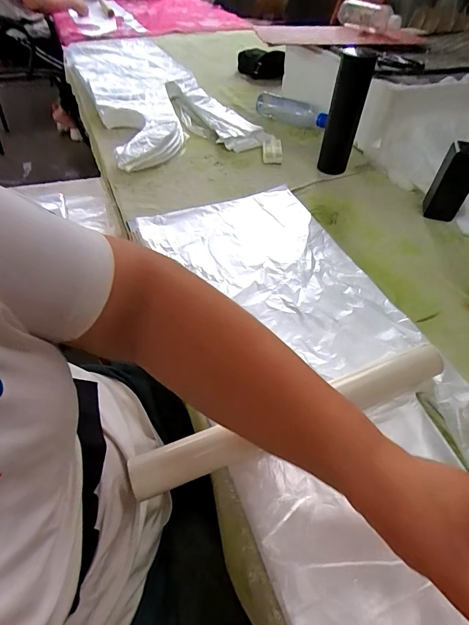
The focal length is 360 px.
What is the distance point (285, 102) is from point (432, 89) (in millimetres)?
351

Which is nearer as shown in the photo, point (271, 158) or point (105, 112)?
point (271, 158)

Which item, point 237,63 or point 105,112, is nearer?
point 105,112

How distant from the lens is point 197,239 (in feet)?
2.003

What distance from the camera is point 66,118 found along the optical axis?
2.168 meters

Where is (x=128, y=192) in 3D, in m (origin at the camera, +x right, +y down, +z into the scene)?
(-0.216, -0.246, 0.726)

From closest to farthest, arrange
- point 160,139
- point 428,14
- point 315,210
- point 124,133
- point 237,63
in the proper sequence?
point 315,210 → point 160,139 → point 124,133 → point 237,63 → point 428,14

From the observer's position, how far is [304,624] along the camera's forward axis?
28.2 cm

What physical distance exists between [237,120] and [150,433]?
31.11 inches

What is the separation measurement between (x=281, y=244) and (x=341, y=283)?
12.0 centimetres

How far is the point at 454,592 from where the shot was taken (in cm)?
21.5

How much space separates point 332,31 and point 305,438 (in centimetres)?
132.9

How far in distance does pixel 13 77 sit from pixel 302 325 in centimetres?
231.7

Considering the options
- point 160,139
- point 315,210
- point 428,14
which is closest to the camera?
point 315,210

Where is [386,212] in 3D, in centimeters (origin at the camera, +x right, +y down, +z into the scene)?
(30.3, -20.0, 71.0)

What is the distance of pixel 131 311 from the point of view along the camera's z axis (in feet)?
0.943

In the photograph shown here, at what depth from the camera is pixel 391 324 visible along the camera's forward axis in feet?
1.631

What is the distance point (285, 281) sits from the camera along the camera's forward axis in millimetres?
546

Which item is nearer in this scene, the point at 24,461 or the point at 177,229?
the point at 24,461

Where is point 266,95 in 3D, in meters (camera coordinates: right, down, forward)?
(0.087, -0.598, 0.981)

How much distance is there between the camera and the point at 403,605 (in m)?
0.291

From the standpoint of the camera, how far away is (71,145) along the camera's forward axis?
225.8cm

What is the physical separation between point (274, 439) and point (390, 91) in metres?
0.808
